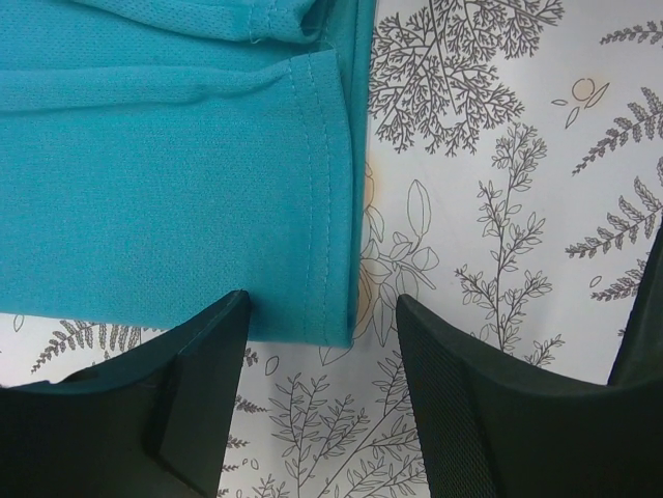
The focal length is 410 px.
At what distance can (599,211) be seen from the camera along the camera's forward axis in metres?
0.14

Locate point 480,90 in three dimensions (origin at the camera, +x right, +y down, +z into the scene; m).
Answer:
(0.054, -0.056, 0.140)

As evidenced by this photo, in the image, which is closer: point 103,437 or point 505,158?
point 103,437

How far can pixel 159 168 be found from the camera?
15.0cm

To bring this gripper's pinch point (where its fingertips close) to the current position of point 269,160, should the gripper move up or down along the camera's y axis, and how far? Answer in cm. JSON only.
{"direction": "up", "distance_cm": 5.1}

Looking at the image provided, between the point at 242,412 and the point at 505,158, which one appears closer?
the point at 505,158

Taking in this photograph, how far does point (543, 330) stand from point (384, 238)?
7.0 centimetres

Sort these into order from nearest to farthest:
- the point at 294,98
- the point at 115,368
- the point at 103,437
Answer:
the point at 103,437 → the point at 115,368 → the point at 294,98

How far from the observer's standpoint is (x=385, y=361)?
15.9 cm

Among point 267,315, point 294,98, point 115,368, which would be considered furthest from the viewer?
point 267,315

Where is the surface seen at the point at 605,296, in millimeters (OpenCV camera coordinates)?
(104, 16, 148)

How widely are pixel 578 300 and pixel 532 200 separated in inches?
1.63

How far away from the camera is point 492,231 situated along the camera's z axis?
0.15m

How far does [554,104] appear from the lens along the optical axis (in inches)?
5.46

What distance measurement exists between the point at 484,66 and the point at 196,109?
10.2 centimetres

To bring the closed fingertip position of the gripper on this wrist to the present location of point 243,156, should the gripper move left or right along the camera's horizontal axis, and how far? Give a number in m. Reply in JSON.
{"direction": "left", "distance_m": 0.027}

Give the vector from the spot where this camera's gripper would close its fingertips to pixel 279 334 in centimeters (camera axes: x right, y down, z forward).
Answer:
(-1.6, 1.3, 0.7)

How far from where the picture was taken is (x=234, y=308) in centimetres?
12.9

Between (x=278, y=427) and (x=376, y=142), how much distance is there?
0.12 meters

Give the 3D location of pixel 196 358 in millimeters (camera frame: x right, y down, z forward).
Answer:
(-29, 24, 92)

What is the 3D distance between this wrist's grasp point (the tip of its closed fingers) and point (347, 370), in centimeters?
3.3

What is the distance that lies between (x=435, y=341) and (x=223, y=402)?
63mm

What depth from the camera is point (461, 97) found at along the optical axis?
0.14 m

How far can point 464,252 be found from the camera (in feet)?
0.49

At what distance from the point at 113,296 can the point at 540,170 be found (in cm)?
16.8

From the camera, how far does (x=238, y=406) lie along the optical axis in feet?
0.55

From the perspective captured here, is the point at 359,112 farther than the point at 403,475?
No
